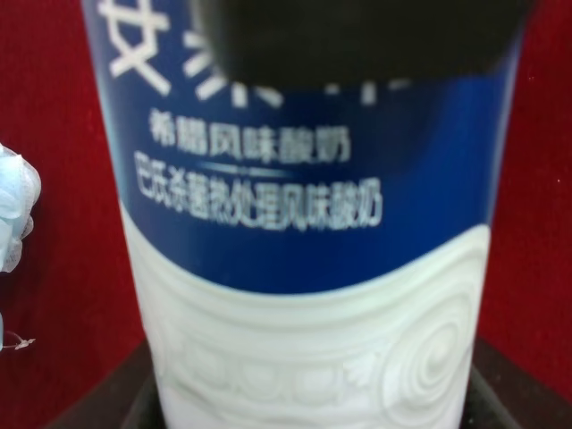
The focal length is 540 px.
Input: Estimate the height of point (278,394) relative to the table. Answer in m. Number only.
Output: 0.293
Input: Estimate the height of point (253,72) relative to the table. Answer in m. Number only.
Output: 0.311
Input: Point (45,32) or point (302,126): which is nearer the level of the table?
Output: point (45,32)
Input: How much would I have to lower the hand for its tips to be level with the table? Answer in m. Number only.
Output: 0.238
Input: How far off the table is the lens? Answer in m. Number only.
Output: 0.360
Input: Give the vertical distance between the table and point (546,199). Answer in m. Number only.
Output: 0.000
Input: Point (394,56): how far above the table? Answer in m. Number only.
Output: 0.309
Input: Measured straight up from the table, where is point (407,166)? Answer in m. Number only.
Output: 0.303
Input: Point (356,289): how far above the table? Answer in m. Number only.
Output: 0.298
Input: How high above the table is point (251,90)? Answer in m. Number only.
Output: 0.310
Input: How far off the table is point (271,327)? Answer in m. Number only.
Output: 0.297
